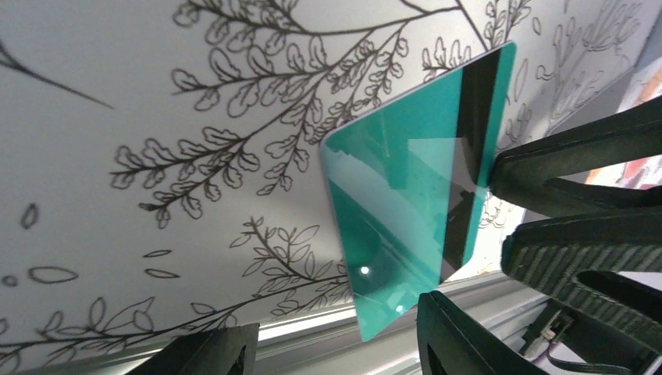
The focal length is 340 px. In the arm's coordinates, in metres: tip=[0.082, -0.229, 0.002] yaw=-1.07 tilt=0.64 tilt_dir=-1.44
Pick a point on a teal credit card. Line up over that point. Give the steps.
Teal credit card: at (407, 159)
Going straight down, the gripper lands at: (339, 308)
Gap right in the picture ~ 0.018 m
Gap up in the picture ~ 0.044 m
Picture right, in the arm's axes = (cos(yaw), sin(yaw)) = (cos(-1.07), sin(-1.07)) = (0.480, -0.877)
Picture up, in the arm's axes = (-sin(yaw), cos(yaw)) = (0.877, 0.480)
Move = gap right * picture right + gap up * picture up = 0.018 * (0.480, -0.877) + 0.044 * (0.877, 0.480) = (0.047, 0.005) m
New position = tip + move = (0.082, -0.229) + (0.047, 0.005) = (0.129, -0.224) m
Length of the move = sqrt(0.047**2 + 0.005**2) = 0.047 m
Lined up already (within 0.02 m)? 0.047 >= 0.02, so no
